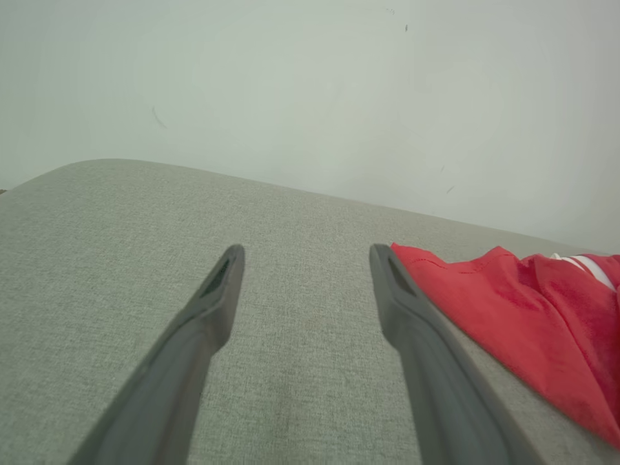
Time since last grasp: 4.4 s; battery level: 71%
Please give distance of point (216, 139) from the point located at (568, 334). 53.7 cm
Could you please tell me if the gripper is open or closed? The gripper is open.
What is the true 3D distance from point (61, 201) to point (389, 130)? 48.3 cm
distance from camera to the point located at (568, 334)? 22.9 cm
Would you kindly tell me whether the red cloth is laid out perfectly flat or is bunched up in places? It is bunched up in places.
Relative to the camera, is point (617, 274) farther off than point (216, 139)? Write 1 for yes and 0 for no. 0
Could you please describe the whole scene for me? Two dark gripper fingers reach over a flat, grey-green surface that looks like fabric. A piece of red cloth with a bit of white on it lies at the right. Behind the surface is a plain, pale wall with a few small marks.
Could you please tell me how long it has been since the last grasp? 4.4 s
